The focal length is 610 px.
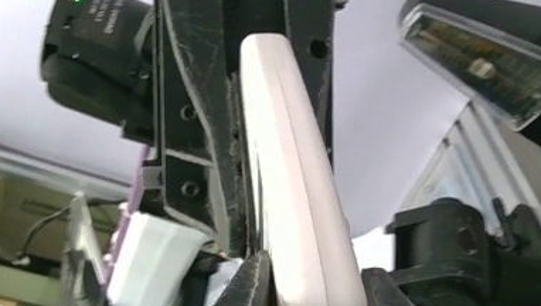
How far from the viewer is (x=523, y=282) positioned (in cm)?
47.5

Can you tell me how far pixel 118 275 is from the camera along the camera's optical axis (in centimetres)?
49.9

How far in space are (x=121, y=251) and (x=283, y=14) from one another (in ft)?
0.95

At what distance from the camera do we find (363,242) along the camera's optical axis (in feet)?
1.65

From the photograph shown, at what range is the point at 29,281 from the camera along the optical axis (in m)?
4.48

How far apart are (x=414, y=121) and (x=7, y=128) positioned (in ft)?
1.64

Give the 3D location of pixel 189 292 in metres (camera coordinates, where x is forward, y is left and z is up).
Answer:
(0.561, 0.073, -0.128)

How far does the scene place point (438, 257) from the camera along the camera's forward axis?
45.0 cm

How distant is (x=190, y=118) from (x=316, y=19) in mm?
61

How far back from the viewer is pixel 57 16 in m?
0.32

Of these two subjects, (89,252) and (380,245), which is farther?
(89,252)

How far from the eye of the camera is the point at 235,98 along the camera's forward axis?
20.9 cm

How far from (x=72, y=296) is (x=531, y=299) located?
62.4 centimetres

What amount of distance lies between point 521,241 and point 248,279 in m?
0.50

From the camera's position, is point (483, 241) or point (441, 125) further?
point (441, 125)

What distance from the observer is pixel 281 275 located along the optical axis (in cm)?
11.6

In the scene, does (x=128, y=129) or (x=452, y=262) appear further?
(x=452, y=262)

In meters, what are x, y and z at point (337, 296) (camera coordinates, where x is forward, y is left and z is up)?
(0.107, -0.012, -0.026)

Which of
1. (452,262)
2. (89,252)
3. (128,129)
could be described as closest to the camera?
(128,129)

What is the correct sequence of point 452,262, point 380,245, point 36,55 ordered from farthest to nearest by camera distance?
point 36,55 → point 380,245 → point 452,262

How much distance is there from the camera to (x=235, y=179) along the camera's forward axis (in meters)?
0.19

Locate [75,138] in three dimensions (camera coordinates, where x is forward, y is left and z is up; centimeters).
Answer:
(78.7, 23.7, 1.6)

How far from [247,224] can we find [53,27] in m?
0.18
